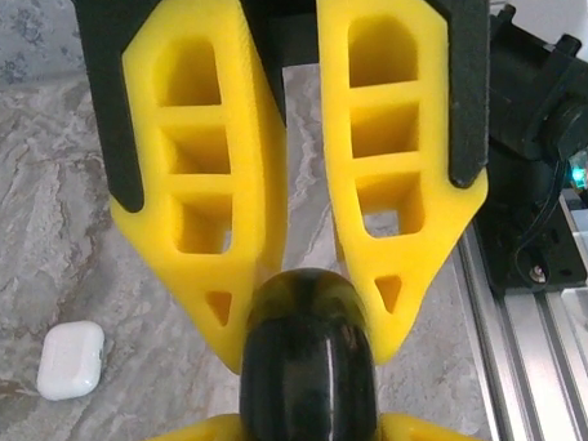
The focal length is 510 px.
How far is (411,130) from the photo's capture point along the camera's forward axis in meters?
0.085

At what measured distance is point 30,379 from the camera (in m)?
0.382

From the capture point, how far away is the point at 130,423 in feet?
1.147

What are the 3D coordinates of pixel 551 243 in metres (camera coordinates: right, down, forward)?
(0.198, 0.017, 0.383)

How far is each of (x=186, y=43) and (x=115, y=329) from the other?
14.14 inches

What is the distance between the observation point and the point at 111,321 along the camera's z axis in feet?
1.328

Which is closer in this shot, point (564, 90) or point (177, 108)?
point (177, 108)

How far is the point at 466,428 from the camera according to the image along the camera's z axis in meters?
0.316

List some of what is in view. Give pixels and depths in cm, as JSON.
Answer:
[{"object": "small white box", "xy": [70, 361], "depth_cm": 36.4}]

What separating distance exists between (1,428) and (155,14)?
384mm

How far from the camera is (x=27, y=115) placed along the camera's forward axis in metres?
0.600

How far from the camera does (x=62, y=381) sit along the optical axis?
1.169 ft

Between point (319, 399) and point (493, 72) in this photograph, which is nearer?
point (319, 399)

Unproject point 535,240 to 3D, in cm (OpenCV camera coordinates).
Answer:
(18.6, 1.5, 38.5)

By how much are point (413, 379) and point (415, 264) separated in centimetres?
28.5

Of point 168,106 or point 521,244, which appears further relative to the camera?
point 521,244

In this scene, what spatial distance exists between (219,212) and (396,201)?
0.033m

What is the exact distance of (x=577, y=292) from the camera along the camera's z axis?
0.367m
